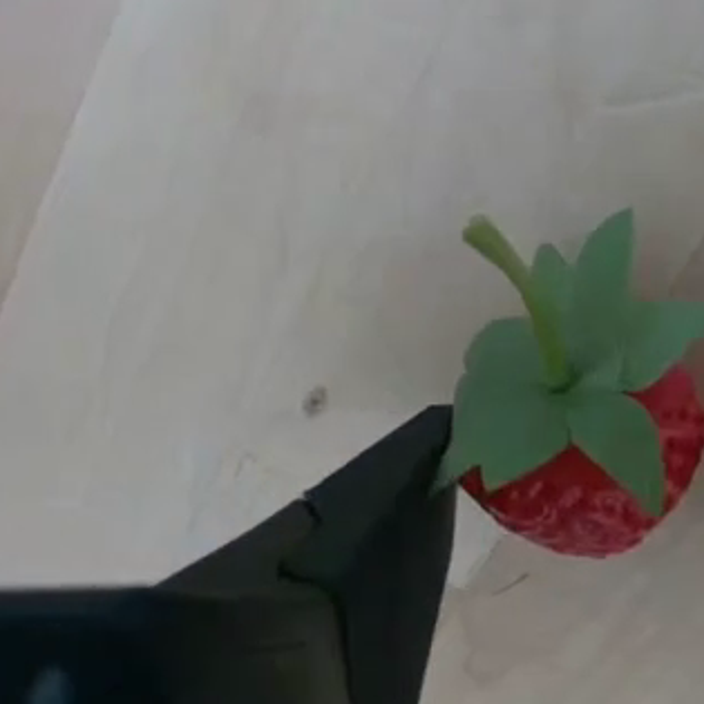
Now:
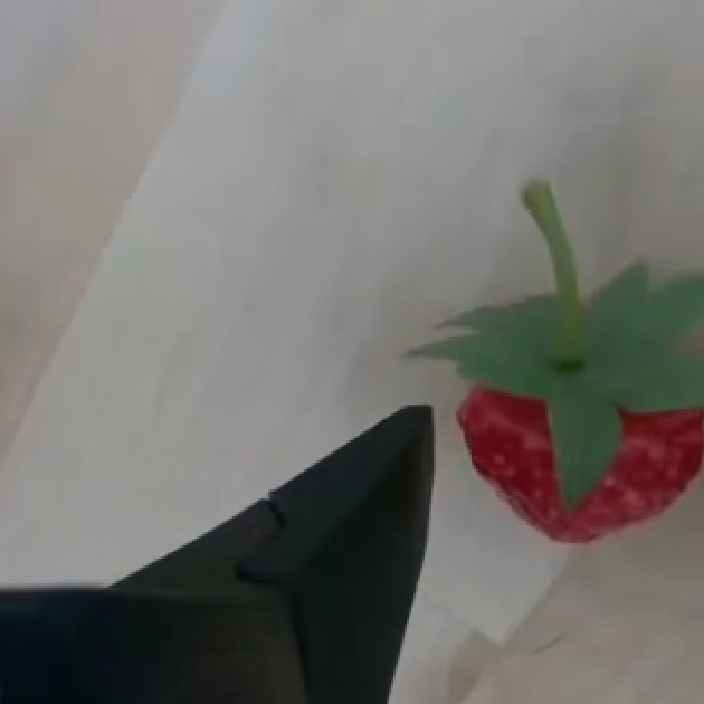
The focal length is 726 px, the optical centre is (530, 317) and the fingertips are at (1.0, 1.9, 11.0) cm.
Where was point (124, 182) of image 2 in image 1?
[59, 126]
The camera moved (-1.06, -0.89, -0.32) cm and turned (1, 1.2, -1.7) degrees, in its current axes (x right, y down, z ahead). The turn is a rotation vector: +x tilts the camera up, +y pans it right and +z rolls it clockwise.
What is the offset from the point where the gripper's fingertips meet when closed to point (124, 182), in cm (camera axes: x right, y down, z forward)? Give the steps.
In image 1: (59, 126)
Lens distortion: small
Without the rotation = (59, 126) rotated by (-1, -1.2, 1.7) degrees = (45, 123)
Parallax in x = 45 − 124 = -79 px
Pixels from centre = 45 − 530 = -485 px
Depth = (focal length × move right − pixels from centre × move ahead) / parallax = (726 × (-1.06) − (-485) × (-0.32)) / (-79) = (-769.56 − 155.2) / (-79) = -924.76 / (-79) = 11.7 cm
Right of the camera = (x − centre x) × depth / focal length = (124 − 530) × 11.7 / 726 = -6.5 cm
Down from the camera = (y − centre y) × depth / focal length = (182 − 317) × 11.7 / 726 = -2.2 cm
Offset = (right, down, depth) − fingertips = (-6.5, -2.2, 11.7) − (1.0, 1.9, 11.0) = (-7.5, -4.1, 0.7) cm
Is that point where the fingertips would close? no
